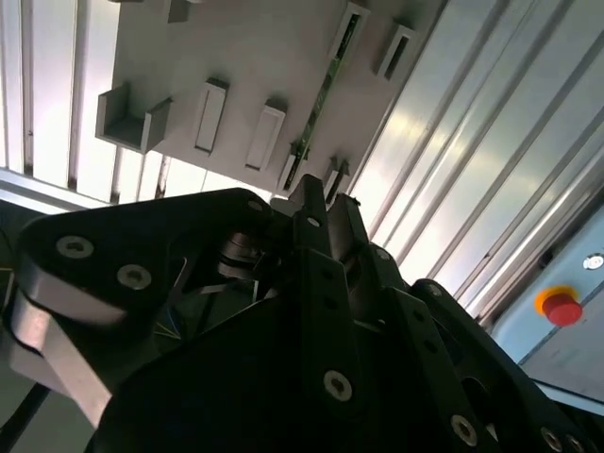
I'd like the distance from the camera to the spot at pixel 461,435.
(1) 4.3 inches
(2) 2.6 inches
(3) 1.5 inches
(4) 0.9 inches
2
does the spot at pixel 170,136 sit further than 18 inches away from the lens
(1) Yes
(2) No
2
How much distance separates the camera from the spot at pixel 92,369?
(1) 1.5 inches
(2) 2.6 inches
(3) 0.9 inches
2
